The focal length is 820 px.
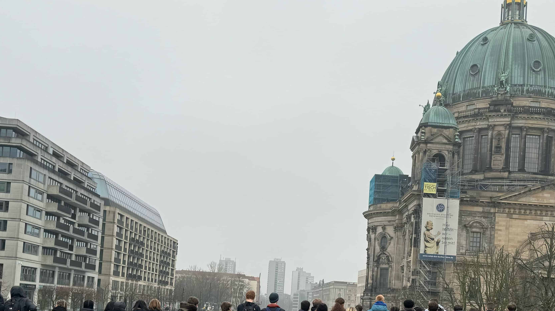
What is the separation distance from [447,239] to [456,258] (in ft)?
7.08

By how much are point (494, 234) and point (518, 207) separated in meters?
3.54

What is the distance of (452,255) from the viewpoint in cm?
7380

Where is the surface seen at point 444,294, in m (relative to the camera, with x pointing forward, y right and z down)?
(72.95, 15.05, 12.55)

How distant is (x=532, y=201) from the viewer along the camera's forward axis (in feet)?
254

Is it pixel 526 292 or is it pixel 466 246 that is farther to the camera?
pixel 466 246

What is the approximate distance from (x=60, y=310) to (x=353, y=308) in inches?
211

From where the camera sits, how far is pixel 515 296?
4805 centimetres

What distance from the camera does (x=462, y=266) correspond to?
59956 millimetres

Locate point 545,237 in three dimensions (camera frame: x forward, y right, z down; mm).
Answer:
(59204, 19737, 5982)

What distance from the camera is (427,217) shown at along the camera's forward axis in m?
74.6

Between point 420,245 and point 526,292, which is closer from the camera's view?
point 526,292

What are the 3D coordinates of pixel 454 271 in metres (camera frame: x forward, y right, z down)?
(72.37, 15.81, 10.37)

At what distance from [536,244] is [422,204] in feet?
38.5

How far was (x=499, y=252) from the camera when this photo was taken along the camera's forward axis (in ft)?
184

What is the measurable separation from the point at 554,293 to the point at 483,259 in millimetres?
29964

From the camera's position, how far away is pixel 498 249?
7547cm

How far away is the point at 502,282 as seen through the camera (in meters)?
44.9

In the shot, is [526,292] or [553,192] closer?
[526,292]

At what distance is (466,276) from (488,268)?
1.64 meters

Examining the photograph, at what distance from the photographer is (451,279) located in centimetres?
7106
